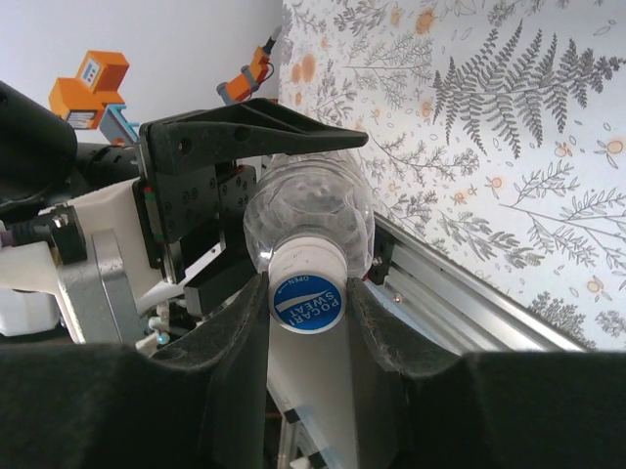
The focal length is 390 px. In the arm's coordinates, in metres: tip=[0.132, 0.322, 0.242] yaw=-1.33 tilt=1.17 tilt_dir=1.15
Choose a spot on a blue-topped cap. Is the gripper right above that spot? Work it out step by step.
Blue-topped cap: at (306, 296)
Where the gripper would land: (618, 220)
Offset right in the picture ≈ 0.013 m (measured parallel to the ground, though from here the point appears left of the landing spot)
Offset up in the picture ≈ 0.001 m
Picture right, in the arm's axes = (cos(yaw), sin(yaw)) = (cos(-1.33), sin(-1.33)) = (0.238, -0.971)
Picture up, in the arm's axes = (-sin(yaw), cos(yaw)) = (0.971, 0.238)
Move = offset right × picture right + offset up × picture up = 0.013 × (0.238, -0.971) + 0.001 × (0.971, 0.238) = (0.004, -0.012) m
New position = tip + move = (0.132, 0.322) + (0.004, -0.012) = (0.136, 0.310) m
Length of the move = √(0.004² + (-0.012)²) = 0.013 m
Lined up (within 0.02 m)? 0.013 < 0.02, so yes
